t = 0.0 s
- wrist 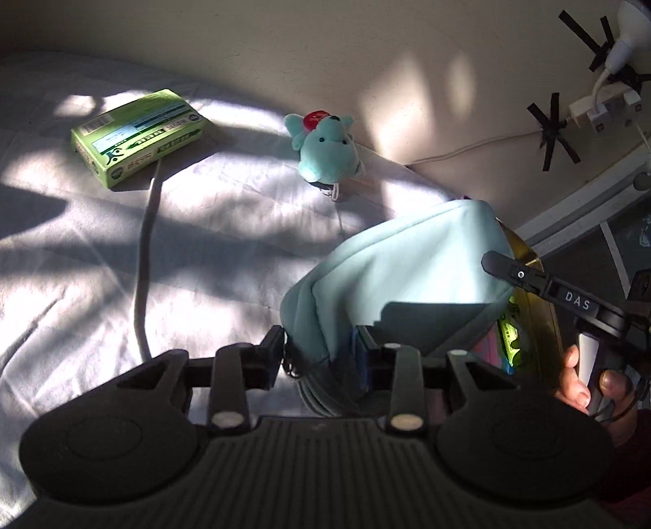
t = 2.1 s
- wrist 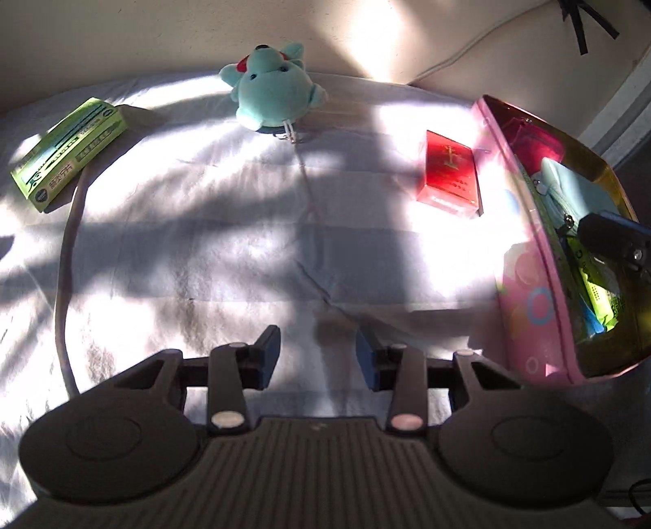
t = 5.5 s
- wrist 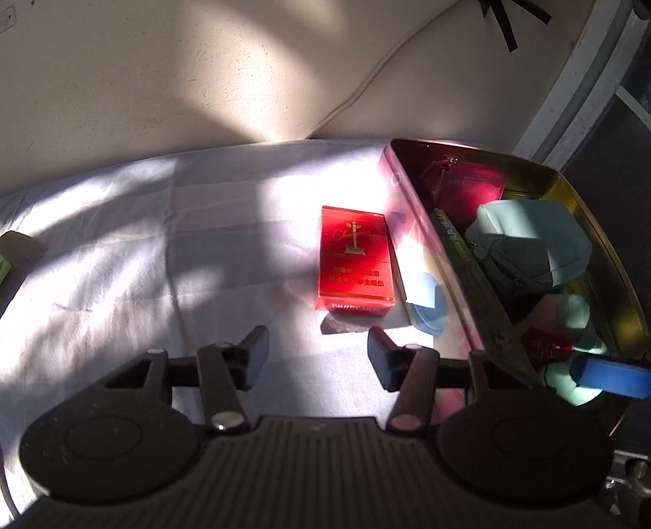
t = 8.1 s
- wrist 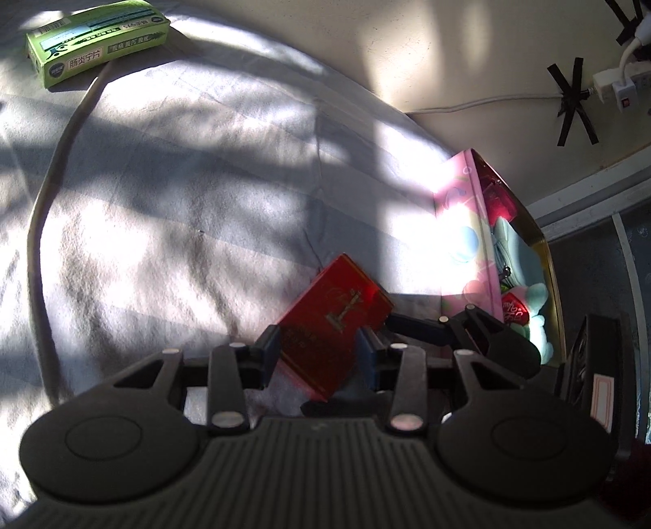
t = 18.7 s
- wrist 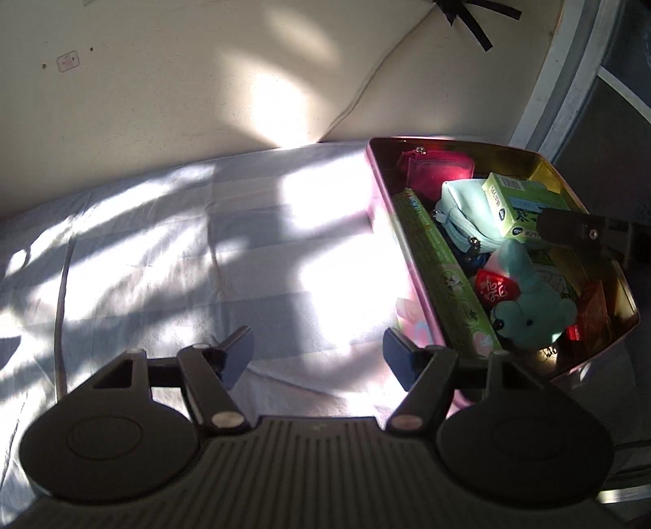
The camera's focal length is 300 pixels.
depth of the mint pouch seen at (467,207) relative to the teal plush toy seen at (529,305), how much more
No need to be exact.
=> Approximately 83 mm.
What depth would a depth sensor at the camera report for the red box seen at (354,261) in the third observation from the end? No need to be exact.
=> Approximately 223 mm.
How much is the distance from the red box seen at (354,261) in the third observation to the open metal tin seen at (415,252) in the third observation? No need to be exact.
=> Approximately 45 mm.
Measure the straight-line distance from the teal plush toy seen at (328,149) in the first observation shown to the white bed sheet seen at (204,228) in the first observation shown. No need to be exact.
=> Approximately 170 mm.
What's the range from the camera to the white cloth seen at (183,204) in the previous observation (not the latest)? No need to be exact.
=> Approximately 180 mm.
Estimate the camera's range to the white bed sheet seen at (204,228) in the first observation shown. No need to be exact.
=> Approximately 254 mm.
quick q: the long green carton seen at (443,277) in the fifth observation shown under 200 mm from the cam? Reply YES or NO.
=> NO.
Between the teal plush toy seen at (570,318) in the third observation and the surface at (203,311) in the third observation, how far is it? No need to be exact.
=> Approximately 263 mm.
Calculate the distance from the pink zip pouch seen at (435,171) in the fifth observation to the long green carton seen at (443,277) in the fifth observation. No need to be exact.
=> Approximately 137 mm.
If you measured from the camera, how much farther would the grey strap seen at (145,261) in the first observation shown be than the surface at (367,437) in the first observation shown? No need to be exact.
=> Approximately 158 mm.
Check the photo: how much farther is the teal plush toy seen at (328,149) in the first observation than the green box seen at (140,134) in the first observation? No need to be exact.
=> Approximately 107 mm.
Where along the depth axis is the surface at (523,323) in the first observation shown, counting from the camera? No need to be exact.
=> Approximately 439 mm.
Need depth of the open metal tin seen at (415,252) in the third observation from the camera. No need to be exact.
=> Approximately 212 mm.
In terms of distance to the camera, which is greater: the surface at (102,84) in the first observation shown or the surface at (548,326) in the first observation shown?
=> The surface at (548,326) in the first observation shown.
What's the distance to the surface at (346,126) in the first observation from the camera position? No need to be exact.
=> Approximately 353 mm.
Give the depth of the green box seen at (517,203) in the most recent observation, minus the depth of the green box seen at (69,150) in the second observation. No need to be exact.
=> 82 mm.
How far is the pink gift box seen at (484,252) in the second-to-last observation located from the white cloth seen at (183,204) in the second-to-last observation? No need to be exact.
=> Approximately 272 mm.
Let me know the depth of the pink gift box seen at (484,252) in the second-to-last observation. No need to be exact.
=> Approximately 271 mm.
